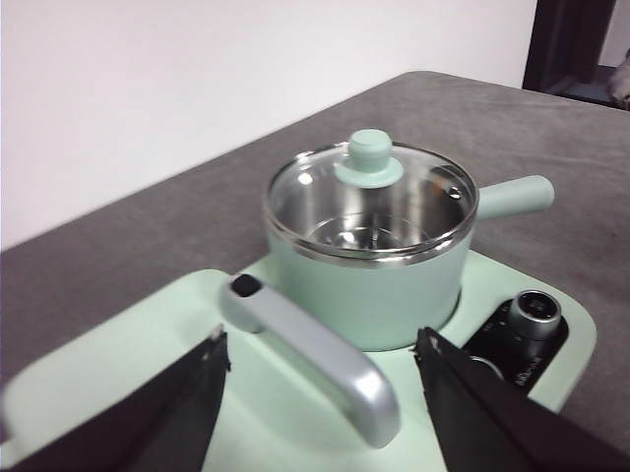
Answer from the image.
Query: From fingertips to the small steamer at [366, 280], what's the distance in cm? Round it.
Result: ~16 centimetres.
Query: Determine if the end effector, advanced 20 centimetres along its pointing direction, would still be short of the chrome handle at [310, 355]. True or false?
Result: False.
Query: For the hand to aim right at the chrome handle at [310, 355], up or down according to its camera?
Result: Down.
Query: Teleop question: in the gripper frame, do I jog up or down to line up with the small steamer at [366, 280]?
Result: Down.
